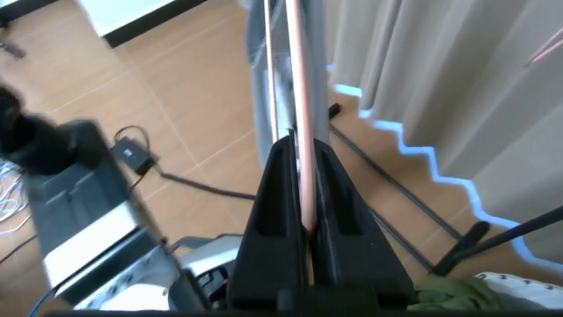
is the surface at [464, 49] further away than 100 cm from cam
No.
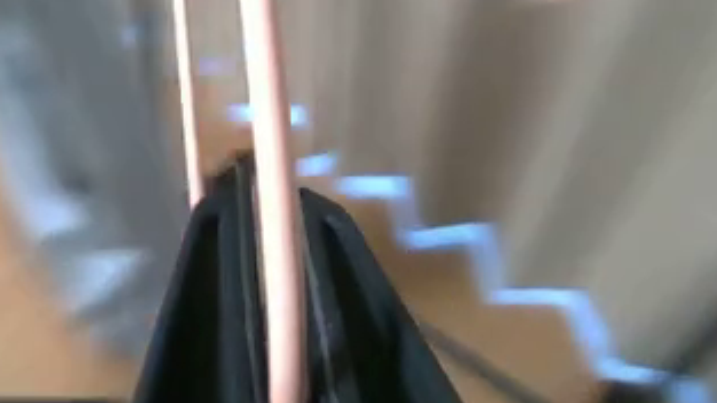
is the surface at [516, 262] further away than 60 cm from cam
Yes.
